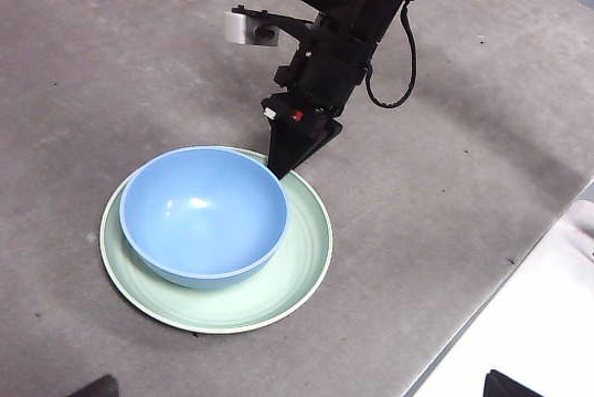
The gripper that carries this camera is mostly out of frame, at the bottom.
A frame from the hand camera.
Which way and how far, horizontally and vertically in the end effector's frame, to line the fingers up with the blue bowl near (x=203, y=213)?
Left: 9.5 centimeters, then down: 4.9 centimeters.
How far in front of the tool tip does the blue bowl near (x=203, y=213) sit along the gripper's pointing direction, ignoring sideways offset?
35.4 centimeters.
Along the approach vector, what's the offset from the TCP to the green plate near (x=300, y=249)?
33.7 centimeters.
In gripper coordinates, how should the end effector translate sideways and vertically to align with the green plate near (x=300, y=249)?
Left: 0.3 centimeters, then down: 7.8 centimeters.
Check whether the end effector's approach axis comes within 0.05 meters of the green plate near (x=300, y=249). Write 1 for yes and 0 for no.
0
